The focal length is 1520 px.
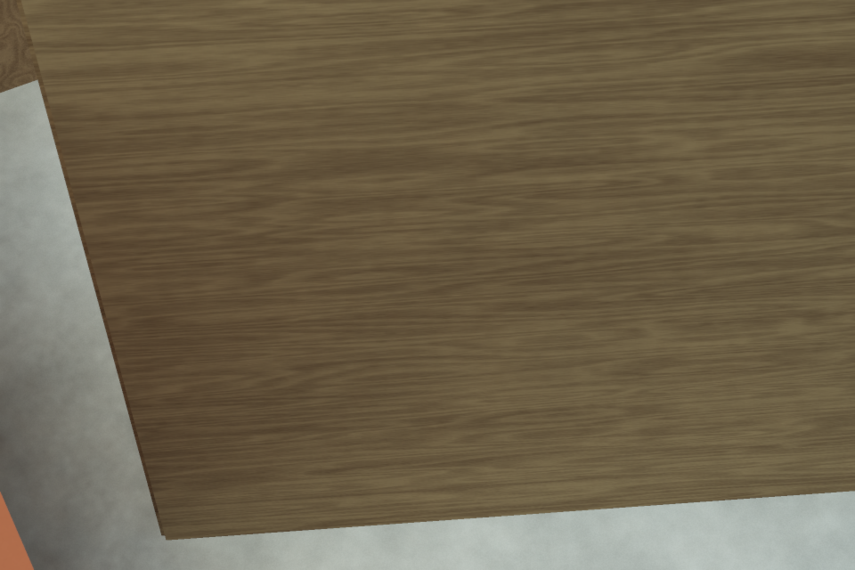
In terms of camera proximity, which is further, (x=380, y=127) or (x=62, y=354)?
(x=62, y=354)

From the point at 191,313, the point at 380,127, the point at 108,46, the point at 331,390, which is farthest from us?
the point at 331,390

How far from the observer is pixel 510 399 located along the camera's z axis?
85.7 centimetres

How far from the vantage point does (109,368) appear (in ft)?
3.378

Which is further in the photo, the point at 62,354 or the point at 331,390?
the point at 62,354

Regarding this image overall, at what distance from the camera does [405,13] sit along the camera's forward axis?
24.81 inches

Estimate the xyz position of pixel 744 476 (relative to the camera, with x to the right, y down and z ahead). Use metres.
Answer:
(0.196, 0.119, 0.945)

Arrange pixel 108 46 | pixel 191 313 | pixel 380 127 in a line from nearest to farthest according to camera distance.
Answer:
pixel 108 46, pixel 380 127, pixel 191 313

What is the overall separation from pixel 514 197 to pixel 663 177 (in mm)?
72

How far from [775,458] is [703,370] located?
11.5 centimetres

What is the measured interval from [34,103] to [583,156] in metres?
0.619

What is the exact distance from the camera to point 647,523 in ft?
3.133

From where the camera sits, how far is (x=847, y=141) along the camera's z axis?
2.339 feet

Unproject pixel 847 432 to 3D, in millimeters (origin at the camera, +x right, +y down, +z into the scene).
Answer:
(252, 88, 914)

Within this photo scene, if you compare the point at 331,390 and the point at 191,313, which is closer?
the point at 191,313

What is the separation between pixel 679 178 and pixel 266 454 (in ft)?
0.995

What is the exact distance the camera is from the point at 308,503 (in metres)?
0.927

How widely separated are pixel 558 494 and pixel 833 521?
175mm

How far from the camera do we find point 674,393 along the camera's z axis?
866mm

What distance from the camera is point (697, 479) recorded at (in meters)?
0.943

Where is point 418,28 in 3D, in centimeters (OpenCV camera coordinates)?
(-0.4, -10.7, 63.7)

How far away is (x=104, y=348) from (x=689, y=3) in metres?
0.545

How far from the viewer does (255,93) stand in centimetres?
65.8
